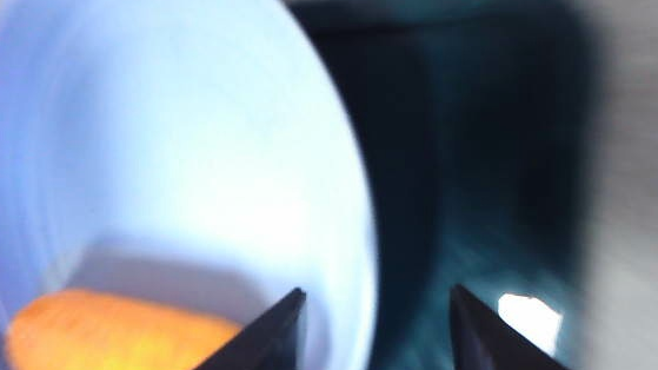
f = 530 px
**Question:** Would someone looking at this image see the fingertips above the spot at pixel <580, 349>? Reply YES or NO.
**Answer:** YES.

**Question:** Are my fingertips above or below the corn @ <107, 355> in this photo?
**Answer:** Above.

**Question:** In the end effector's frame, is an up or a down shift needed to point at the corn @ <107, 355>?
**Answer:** Down.

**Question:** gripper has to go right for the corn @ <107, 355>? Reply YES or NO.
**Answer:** NO.

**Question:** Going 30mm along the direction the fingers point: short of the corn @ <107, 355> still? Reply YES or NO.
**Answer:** YES.

